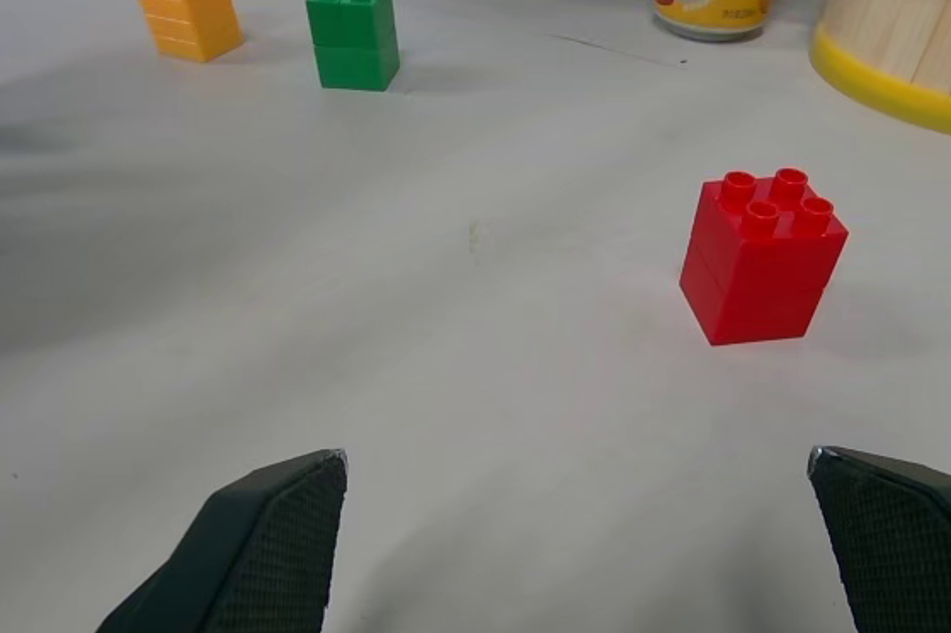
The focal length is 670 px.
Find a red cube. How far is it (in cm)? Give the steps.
Position in the image: (763, 254)
Edges: (744, 343), (784, 169)
Size in pixels = √((784 − 744)² + (343 − 169)²) = 179 px
True size ≈ 4.8 cm
Depth = focal length × true size / size in pixels = 670 × 4.8 / 179 = 18.0 cm
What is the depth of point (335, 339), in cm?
19.0
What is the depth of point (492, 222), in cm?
23.2
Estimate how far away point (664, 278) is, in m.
0.210
